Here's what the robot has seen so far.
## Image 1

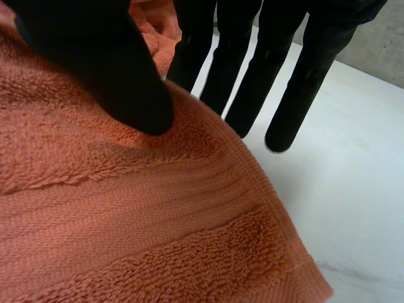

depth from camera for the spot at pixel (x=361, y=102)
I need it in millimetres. 349
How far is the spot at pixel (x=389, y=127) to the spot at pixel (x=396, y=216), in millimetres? 169
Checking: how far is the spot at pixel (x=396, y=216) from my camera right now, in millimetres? 174
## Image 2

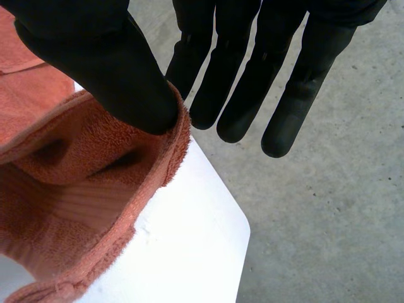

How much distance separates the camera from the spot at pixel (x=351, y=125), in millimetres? 616
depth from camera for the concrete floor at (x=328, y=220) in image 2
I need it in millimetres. 694
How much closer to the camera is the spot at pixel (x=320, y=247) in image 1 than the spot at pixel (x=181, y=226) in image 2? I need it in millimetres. 335
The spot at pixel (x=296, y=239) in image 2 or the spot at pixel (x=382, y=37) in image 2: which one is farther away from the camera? spot at pixel (x=296, y=239) in image 2
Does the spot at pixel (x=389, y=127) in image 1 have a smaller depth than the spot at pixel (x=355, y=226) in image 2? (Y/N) Y
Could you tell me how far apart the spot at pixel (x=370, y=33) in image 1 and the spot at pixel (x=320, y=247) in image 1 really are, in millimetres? 531
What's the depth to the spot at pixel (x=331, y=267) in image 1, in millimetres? 132
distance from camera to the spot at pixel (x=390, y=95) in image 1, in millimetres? 420
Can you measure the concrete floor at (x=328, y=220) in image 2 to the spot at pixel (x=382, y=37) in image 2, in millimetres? 477
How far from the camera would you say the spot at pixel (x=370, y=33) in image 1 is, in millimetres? 492
